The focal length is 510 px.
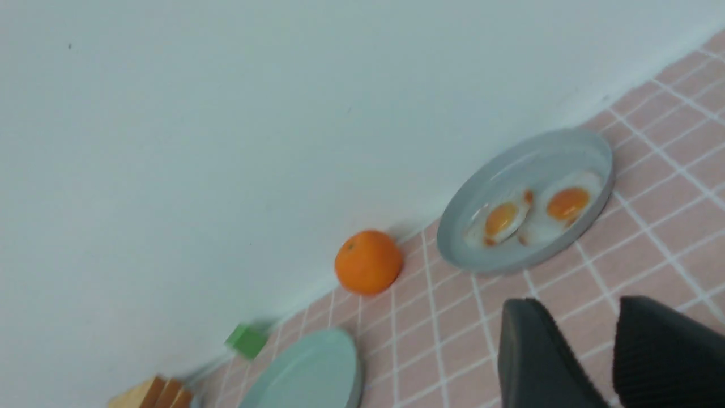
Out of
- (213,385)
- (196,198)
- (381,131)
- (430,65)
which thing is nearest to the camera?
(430,65)

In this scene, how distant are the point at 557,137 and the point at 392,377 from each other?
289mm

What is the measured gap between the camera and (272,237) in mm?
646

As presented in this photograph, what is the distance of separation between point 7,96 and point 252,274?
13.33 inches

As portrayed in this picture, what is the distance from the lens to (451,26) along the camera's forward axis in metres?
0.512

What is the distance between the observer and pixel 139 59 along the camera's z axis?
1.761 ft

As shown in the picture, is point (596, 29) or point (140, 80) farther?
point (140, 80)

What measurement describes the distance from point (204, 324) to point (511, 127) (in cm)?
49.0

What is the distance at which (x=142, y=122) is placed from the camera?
572 mm

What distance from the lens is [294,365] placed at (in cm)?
58.2

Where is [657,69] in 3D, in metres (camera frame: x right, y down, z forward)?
(0.285, -0.144, 0.518)

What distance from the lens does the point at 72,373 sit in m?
0.786

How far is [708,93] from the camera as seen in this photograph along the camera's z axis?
0.443m

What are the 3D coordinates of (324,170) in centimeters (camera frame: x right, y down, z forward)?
(-5.7, -5.0, 59.6)

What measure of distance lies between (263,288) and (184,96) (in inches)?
10.57

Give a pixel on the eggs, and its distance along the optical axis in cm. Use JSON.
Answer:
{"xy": [500, 219], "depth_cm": 49.1}

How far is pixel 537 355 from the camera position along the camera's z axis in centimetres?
8.9

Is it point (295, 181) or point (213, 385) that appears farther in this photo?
point (213, 385)
